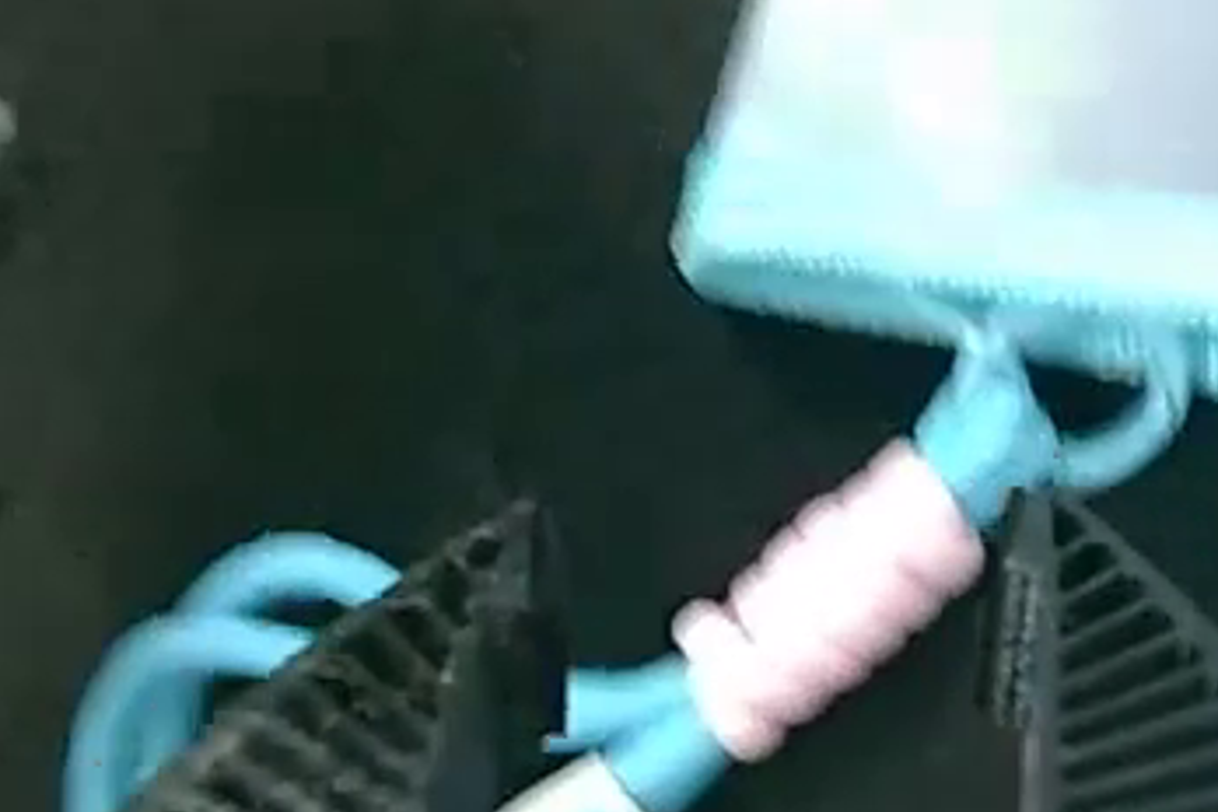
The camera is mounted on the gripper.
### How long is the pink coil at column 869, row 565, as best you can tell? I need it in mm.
Roughly 33 millimeters.

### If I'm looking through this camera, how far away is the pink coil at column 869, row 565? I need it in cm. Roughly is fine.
Roughly 16 centimeters.

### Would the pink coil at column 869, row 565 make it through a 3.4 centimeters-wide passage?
Yes.

